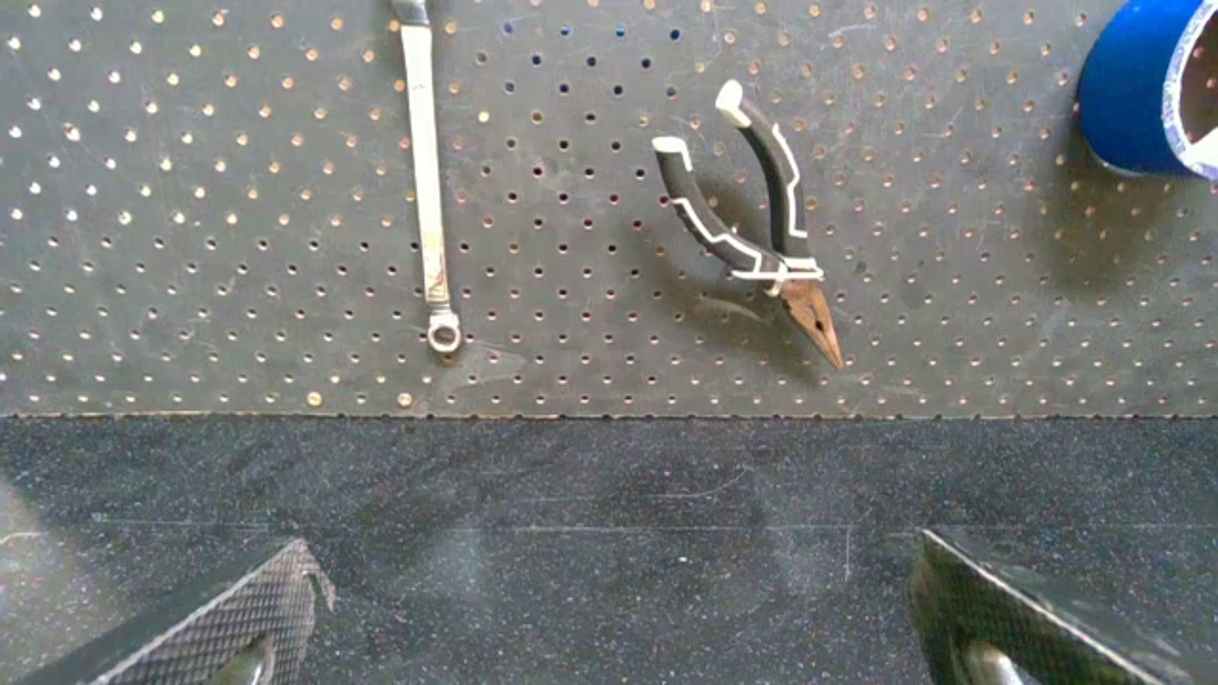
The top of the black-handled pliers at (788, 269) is 18.1 cm above the tabletop.
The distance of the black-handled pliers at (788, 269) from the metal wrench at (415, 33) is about 20.6 cm.
